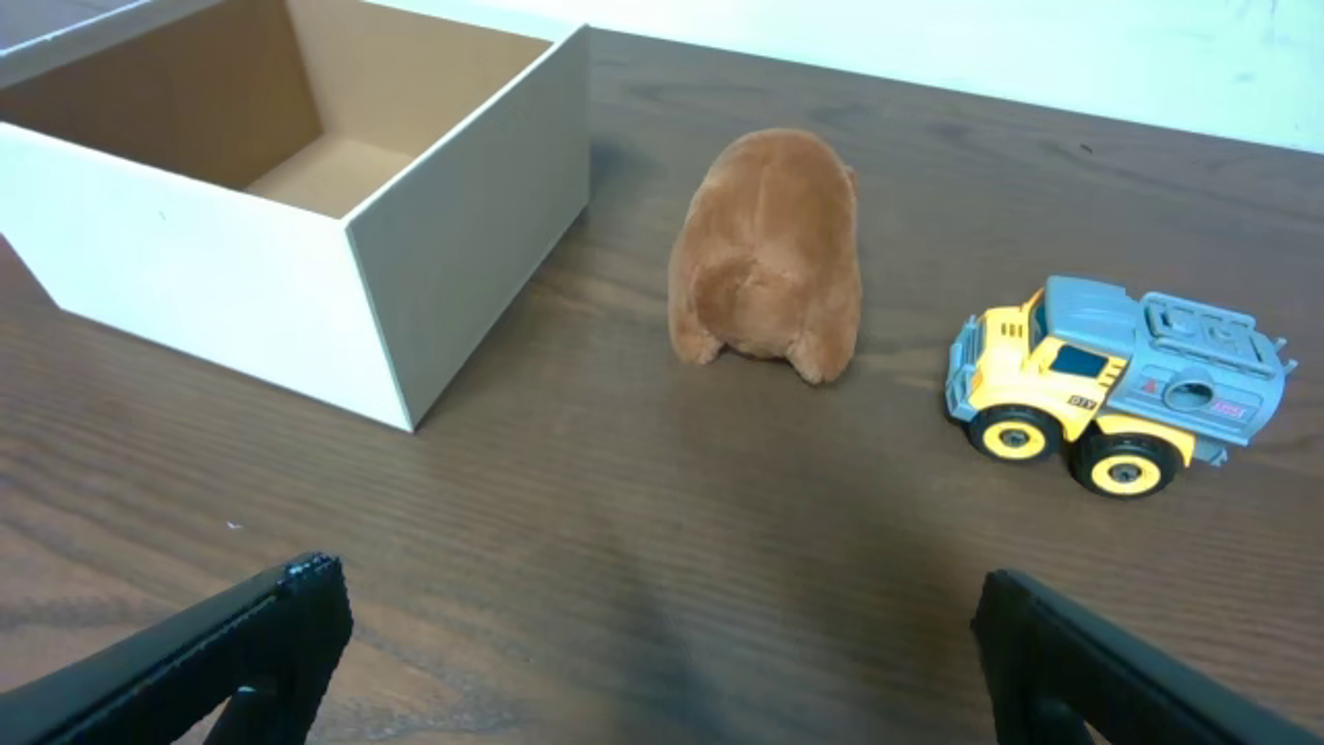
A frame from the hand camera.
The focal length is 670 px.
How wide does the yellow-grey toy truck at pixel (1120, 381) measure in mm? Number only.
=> 76
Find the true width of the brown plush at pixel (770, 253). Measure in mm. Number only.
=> 77
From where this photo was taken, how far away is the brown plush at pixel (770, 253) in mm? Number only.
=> 266
